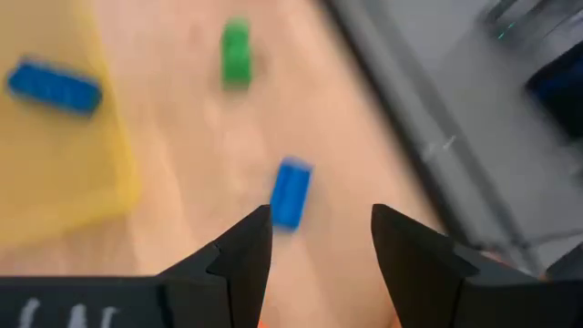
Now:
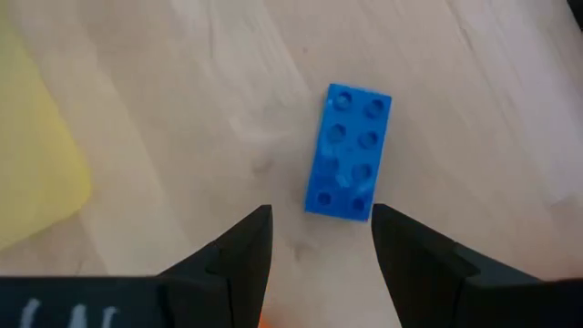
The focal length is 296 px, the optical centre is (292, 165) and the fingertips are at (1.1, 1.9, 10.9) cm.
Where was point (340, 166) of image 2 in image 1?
[285, 201]
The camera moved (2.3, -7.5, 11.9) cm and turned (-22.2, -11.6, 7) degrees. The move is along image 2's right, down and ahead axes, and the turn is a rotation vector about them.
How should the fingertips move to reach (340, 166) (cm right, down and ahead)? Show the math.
In image 1: (285, 201)
Lens distortion: small
Without the rotation = (285, 201) rotated by (22.2, 11.6, -7) degrees = (344, 80)
Shift in y = 80 - 166 = -86 px
Pixels from centre = 80 - 165 = -85 px
Depth = (focal length * move down - pixels from centre * move ahead) / shift = (296 * (-7.5) - (-85) * 11.9) / (-86) = (-2220 - (-1011.5)) / (-86) = -1208.5 / (-86) = 14.1 cm
Right of the camera = (x - centre x) * depth / focal length = (340 - 292) * 14.1 / 296 = 2.3 cm
Down from the camera = (y - centre y) * depth / focal length = (166 - 165) * 14.1 / 296 = 0.0 cm
From the fingertips = (right, down, depth) - fingertips = (2.3, 0.0, 14.1) - (1.1, 1.9, 10.9) = (1.2, -1.9, 3.2) cm
Between the fingers? no
